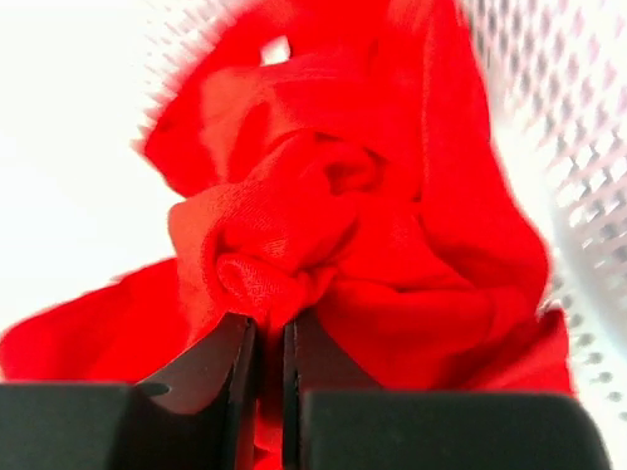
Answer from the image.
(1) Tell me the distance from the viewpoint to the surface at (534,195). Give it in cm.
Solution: 25.2 centimetres
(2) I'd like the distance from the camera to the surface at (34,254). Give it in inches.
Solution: 12.6 inches
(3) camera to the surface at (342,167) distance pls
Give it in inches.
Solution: 6.2 inches
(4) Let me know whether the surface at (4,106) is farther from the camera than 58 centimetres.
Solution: no
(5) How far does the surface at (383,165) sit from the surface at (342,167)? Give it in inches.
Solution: 0.7 inches
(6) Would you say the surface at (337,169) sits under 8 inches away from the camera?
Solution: yes
